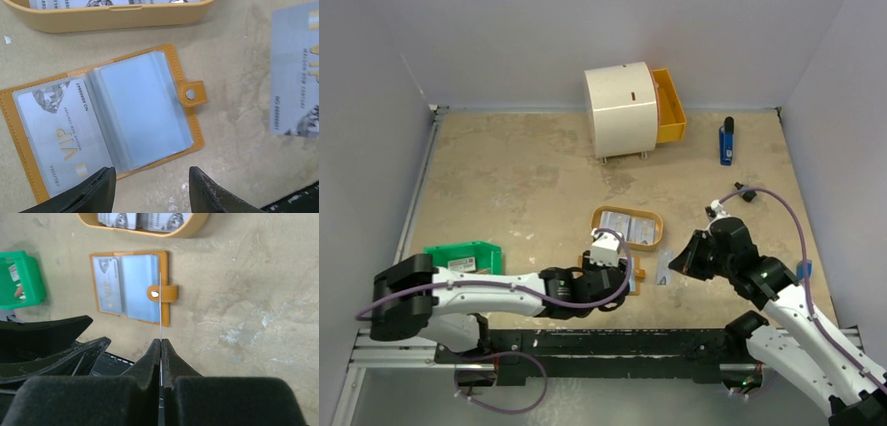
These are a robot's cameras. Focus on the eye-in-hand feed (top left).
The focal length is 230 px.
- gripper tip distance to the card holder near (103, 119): 7.9 cm
